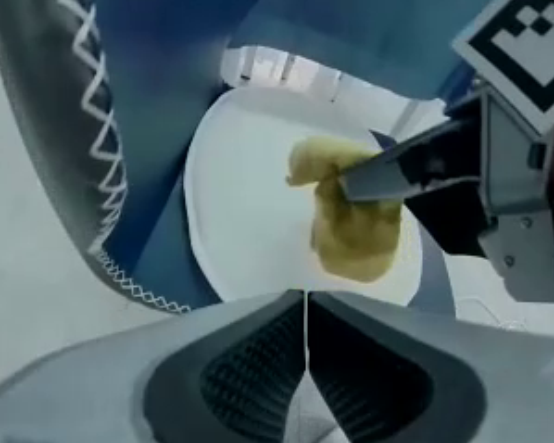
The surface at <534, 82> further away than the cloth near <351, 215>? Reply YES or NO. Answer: NO
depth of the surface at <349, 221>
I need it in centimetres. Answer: 21
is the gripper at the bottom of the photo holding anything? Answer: no, its two dark fingers are closed together with nothing visible between them.
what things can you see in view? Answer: a white plate-like surface, a yellowish cloth-like item, blue material with white stitching, two grippers and a black and white marker
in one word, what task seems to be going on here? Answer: wiping
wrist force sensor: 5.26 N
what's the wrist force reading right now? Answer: 5.26 N
